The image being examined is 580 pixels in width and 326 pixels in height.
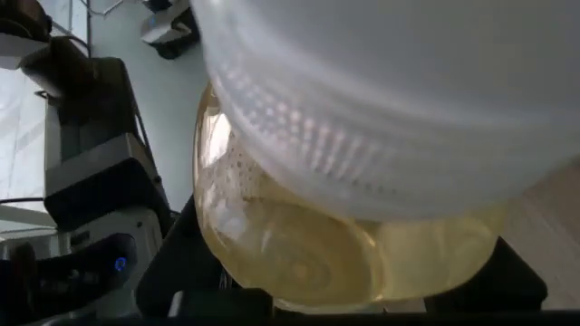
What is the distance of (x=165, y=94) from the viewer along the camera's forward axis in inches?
71.49

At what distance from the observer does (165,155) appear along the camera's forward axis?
161.9 cm

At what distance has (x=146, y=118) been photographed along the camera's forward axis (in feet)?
5.852

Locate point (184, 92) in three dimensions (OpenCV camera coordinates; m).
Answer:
(-0.626, -0.416, 1.757)

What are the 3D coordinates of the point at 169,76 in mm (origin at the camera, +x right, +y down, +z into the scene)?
(-764, -546, 1867)

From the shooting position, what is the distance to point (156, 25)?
1.746 meters

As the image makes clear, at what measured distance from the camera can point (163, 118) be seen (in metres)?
1.739

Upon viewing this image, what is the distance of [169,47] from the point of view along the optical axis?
1833 millimetres

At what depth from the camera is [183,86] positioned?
178.2cm

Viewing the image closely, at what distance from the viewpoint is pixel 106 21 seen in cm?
245.6

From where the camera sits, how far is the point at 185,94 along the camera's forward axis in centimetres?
175.0

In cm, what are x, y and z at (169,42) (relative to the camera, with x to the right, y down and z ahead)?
(-73.8, -73.9, 179.9)
